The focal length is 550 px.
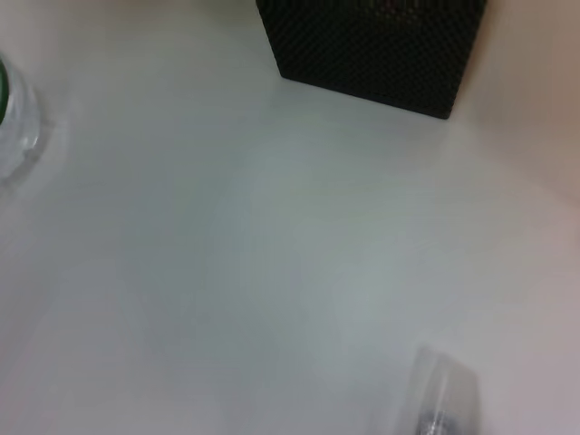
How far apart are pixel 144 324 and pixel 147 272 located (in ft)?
0.067

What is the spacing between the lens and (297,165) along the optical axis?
221mm

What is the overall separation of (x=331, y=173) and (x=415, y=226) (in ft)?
0.128

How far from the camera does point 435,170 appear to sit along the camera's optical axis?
0.213 metres

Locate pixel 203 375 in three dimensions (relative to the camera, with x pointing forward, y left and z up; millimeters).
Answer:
(207, 35, -59)

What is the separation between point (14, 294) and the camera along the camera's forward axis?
0.740 ft

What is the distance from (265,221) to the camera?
218 mm

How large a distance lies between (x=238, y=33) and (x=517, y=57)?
0.378 feet

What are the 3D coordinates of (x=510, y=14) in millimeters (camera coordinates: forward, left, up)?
(223, -86, 82)

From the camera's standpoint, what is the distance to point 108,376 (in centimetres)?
21.3

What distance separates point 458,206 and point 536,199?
2.8 centimetres

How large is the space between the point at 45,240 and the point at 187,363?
0.262 ft

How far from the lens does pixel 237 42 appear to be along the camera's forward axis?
23.8cm

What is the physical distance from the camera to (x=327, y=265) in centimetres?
21.0

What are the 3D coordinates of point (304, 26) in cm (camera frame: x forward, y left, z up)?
(18.6, -0.3, 6.5)

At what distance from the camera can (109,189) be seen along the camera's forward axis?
0.230 m

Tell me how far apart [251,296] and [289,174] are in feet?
0.167

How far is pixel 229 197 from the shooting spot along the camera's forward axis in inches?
8.74
